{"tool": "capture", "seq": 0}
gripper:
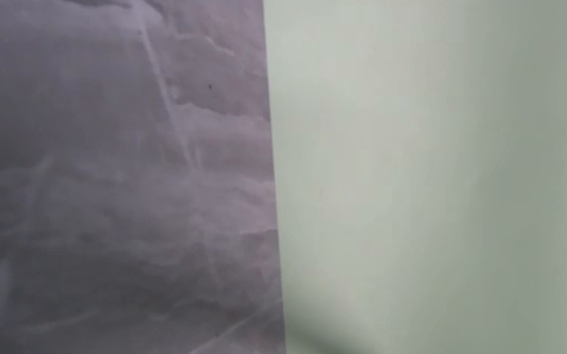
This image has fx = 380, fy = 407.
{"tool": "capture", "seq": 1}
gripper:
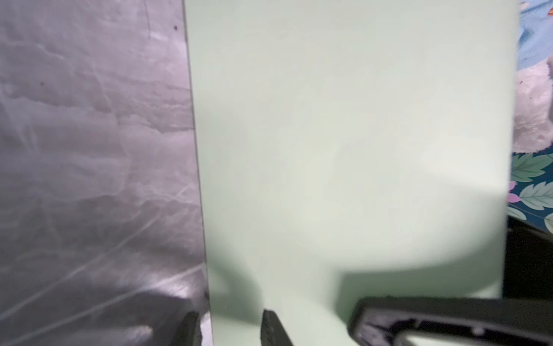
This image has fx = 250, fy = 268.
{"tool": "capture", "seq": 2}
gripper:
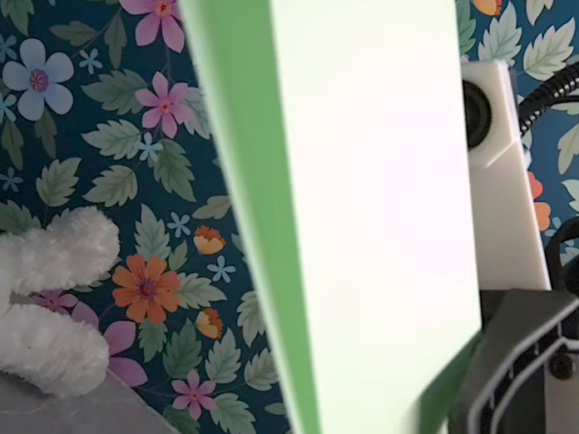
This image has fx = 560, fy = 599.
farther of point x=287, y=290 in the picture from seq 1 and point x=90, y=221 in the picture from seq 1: point x=287, y=290 in the picture from seq 1
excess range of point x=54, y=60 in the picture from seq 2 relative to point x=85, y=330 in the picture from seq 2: 0.10 m
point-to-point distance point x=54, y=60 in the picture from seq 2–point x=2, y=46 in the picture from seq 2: 0.06 m
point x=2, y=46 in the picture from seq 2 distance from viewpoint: 0.74 m
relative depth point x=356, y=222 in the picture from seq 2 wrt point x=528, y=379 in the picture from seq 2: -0.05 m
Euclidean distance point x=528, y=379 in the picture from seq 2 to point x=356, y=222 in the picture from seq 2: 0.08 m
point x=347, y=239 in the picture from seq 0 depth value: 0.09 m
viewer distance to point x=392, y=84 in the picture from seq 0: 0.09 m
